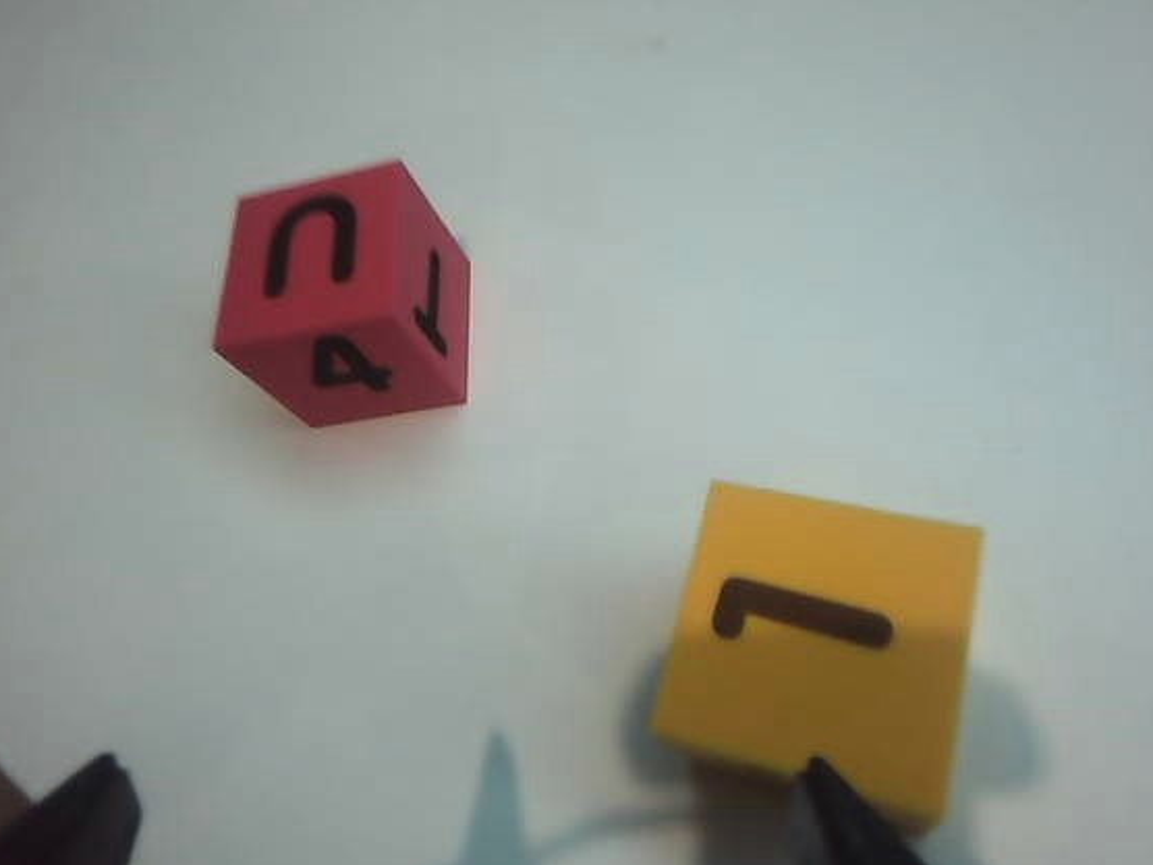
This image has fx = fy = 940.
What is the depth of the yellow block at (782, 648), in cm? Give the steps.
Physical size ≈ 5.0 cm
Edge pixels: (676, 629), (964, 681)
Apparent size = √((964 − 676)² + (681 − 629)²) = 293 px
Distance = focal length × physical size ÷ apparent size = 940 × 5.0 ÷ 293 = 16.0 cm
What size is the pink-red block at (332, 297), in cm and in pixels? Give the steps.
Physical size ≈ 7.5 cm
Edge pixels: (218, 316), (470, 275)
Apparent size = √((470 − 218)² + (316 − 275)²) = 255 px
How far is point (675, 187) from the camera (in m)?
0.287
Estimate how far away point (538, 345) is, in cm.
27.7
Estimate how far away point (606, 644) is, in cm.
23.3
